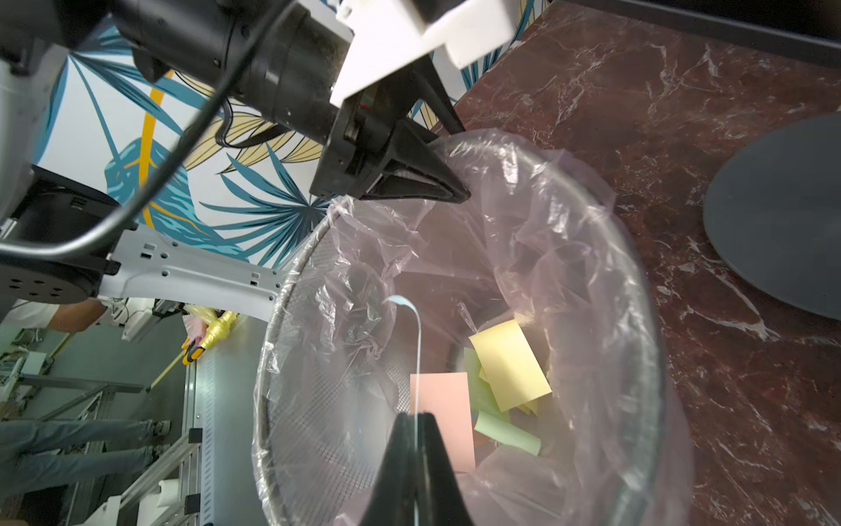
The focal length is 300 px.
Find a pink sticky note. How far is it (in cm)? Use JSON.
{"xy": [445, 395], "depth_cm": 25.7}
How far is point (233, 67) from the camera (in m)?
0.144
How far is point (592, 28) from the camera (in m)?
0.504
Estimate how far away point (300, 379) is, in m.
0.221
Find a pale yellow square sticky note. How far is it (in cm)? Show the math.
Location: (512, 369)
Edges: (484, 375), (533, 354)
Size in the image = √((533 − 484)² + (375 − 354)²) = 53 px
Physical size ≈ 5.3 cm
Depth = focal length × physical size ÷ size in the image = 300 × 5.3 ÷ 53 = 30.0 cm
